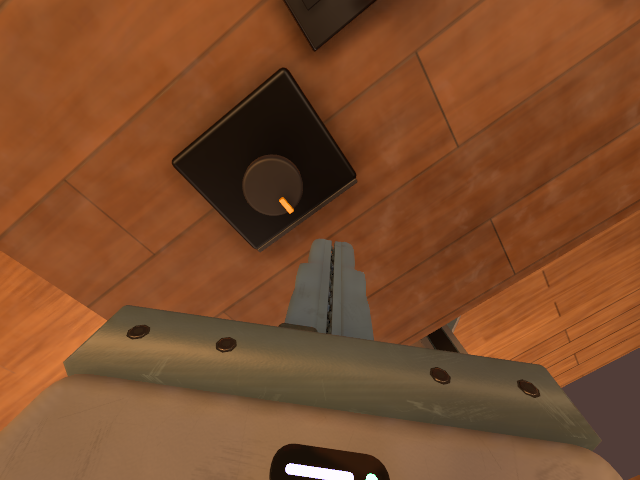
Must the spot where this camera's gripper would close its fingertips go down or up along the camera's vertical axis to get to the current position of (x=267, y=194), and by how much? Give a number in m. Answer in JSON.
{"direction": "up", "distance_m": 0.060}

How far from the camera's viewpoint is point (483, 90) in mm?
387

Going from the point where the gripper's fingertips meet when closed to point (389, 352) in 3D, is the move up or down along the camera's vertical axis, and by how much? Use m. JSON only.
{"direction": "down", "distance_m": 0.019}

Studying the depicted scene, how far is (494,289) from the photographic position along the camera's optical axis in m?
0.546

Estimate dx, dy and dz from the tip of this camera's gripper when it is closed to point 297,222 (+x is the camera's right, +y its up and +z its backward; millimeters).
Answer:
(-37, 33, -241)

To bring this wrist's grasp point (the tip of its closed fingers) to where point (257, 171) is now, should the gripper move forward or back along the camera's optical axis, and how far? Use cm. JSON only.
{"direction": "forward", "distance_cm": 15.3}

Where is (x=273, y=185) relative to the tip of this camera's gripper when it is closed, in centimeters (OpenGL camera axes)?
(-5.8, 7.0, -16.2)

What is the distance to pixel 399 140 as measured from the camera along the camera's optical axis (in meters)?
0.401

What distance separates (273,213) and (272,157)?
0.208ft

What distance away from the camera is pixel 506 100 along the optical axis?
0.396 meters

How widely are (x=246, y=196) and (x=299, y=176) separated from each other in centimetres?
6.4

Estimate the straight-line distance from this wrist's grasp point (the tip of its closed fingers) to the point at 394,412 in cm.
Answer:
10.8

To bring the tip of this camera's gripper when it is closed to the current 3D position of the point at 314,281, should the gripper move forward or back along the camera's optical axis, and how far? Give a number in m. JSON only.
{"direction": "back", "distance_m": 0.045}

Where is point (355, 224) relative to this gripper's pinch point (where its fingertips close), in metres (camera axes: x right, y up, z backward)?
(0.048, 0.033, -0.285)

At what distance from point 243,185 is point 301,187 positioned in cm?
6.4

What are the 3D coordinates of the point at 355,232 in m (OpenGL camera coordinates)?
(0.055, 0.012, -0.455)

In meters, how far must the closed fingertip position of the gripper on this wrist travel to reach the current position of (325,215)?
0.276

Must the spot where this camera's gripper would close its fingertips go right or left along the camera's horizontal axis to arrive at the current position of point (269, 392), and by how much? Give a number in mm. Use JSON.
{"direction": "left", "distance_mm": 16}

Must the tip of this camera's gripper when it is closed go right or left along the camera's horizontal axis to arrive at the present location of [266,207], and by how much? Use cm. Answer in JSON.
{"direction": "left", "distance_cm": 6.8}

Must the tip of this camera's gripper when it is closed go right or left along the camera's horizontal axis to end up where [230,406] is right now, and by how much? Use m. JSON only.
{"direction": "left", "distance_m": 0.023}
